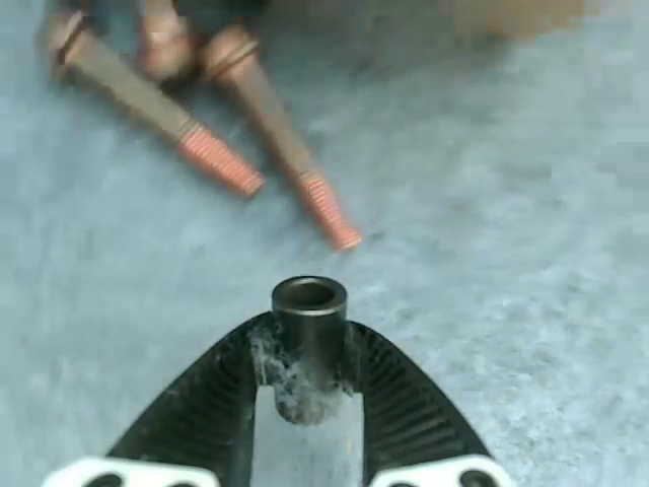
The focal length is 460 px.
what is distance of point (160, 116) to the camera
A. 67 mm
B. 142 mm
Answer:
B
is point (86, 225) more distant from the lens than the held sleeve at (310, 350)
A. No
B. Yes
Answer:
B
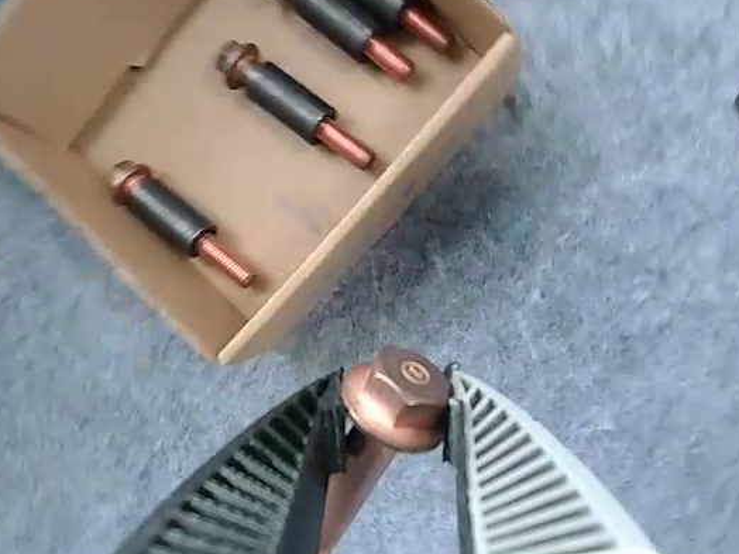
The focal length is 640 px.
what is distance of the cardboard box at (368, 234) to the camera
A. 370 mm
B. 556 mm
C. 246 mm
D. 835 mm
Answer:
C
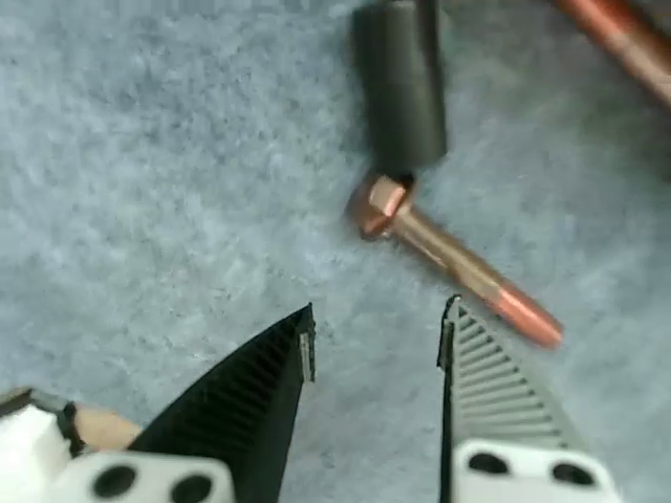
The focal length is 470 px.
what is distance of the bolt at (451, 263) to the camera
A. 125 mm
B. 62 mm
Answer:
A
